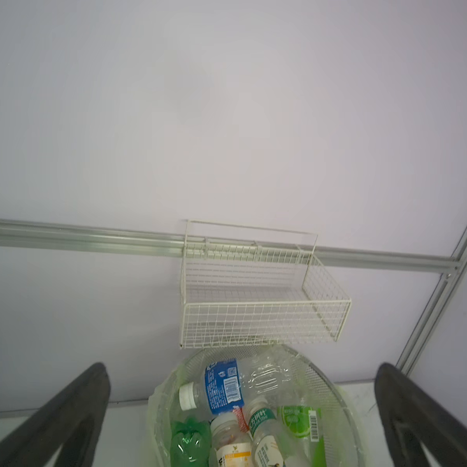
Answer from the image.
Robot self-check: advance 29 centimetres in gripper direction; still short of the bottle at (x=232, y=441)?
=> no
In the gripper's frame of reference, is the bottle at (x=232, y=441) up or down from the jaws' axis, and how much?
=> The up/down offset of the bottle at (x=232, y=441) from the tool axis, in the gripper's frame, is 0.296 metres down.
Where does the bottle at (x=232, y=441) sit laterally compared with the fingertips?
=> 0.013 metres to the left to line up with the bottle at (x=232, y=441).
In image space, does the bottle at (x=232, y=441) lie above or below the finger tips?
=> The bottle at (x=232, y=441) appears below the finger tips in the photo.
